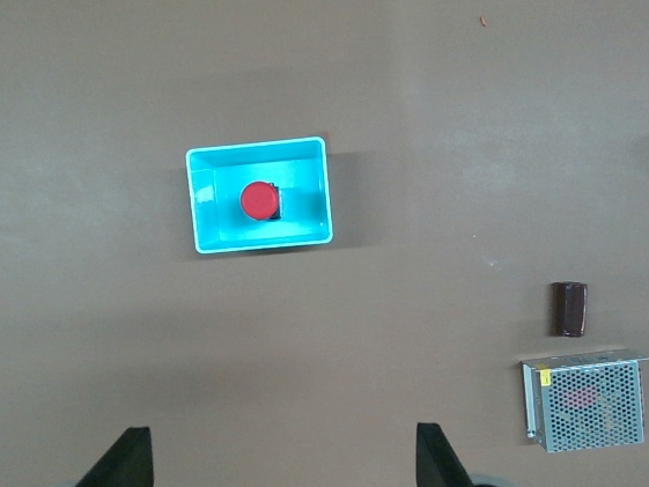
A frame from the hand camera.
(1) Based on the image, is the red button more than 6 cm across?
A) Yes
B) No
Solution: B) No
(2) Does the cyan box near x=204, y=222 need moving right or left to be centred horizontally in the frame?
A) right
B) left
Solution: A) right
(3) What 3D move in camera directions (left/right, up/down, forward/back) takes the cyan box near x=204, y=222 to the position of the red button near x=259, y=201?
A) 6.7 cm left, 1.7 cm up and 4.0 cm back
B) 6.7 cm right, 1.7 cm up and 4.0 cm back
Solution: B) 6.7 cm right, 1.7 cm up and 4.0 cm back
